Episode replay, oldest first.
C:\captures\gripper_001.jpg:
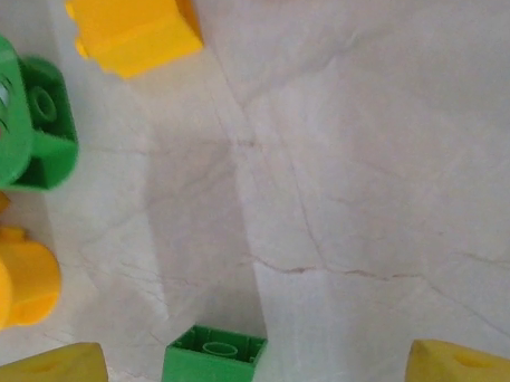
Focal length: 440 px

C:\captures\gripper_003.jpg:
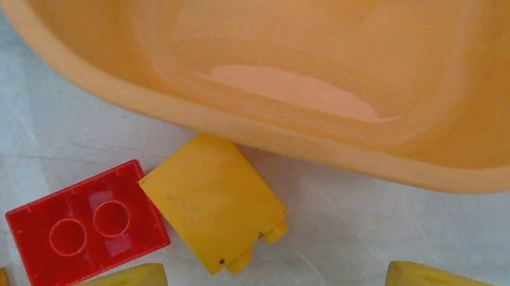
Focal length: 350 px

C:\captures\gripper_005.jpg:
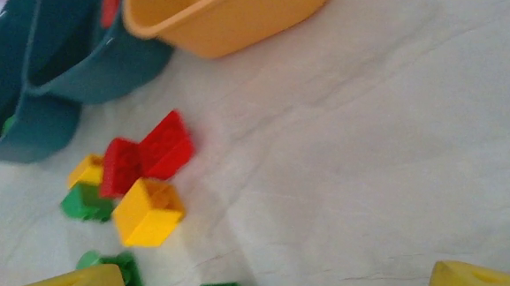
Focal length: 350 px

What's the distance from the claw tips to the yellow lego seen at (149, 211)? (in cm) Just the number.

16.7

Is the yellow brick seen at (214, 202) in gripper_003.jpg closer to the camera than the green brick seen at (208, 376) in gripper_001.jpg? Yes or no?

yes

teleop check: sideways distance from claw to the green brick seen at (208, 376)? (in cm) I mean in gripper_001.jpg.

left: 1.5

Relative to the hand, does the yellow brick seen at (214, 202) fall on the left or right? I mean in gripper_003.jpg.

left

